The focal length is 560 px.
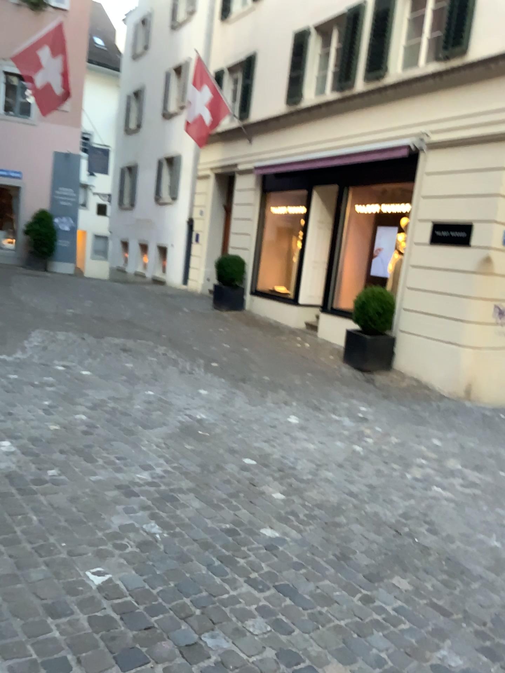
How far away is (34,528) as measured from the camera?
2484mm

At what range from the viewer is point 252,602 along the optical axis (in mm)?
2262

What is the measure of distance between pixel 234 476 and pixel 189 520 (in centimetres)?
82

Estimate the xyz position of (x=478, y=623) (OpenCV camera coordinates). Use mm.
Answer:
(999, 1293, 2480)

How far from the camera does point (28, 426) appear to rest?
12.4 ft

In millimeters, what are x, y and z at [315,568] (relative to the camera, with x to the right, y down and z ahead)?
(301, 1121, 2646)

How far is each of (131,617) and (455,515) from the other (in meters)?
2.49

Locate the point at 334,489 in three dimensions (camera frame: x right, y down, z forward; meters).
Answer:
(0.55, 1.07, 3.79)

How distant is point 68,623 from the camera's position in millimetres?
1937

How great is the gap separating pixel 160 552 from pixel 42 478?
894mm

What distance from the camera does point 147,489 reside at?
3.16 meters

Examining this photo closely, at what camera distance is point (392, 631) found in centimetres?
228

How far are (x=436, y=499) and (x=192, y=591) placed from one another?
7.61ft

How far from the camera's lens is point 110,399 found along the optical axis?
4.80 metres

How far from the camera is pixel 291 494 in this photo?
3.55 meters

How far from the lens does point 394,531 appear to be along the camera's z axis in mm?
3283
